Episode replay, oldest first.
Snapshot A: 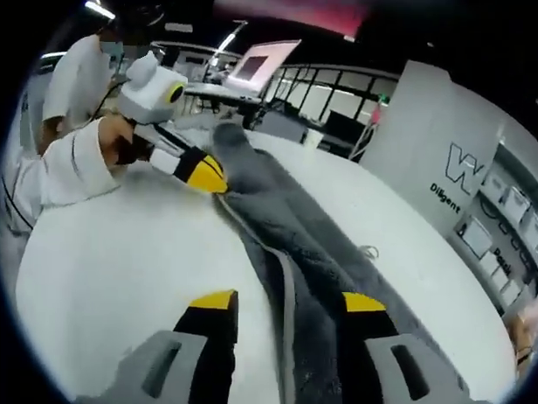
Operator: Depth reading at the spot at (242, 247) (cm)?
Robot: Around 19.1 cm.
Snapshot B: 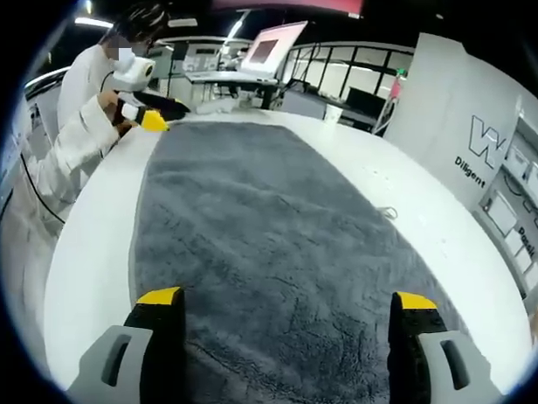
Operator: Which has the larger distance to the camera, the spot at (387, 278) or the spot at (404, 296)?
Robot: The spot at (387, 278) is the more distant one.
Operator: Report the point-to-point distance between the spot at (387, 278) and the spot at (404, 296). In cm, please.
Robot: ~9.7 cm
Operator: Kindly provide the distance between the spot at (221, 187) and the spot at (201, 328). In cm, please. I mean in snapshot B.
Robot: It comes to 16.7 cm.
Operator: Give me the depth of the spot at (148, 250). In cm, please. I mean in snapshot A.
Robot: Close to 14.1 cm.
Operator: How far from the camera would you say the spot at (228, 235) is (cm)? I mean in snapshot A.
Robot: It's roughly 19.8 cm from the lens.
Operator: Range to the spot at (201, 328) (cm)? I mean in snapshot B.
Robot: 9.9 cm or so.
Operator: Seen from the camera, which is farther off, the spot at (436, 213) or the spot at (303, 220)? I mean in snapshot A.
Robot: The spot at (436, 213) is further.
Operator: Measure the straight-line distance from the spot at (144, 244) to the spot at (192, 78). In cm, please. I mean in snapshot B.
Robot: About 45.2 cm apart.
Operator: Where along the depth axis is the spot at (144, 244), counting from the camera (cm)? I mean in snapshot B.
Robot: Estimated at 14.0 cm.
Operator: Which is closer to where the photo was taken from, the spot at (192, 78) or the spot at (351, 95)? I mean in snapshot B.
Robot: The spot at (192, 78) is closer to the camera.
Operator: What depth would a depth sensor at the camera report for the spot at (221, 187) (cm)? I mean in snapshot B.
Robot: Looks like 22.8 cm.
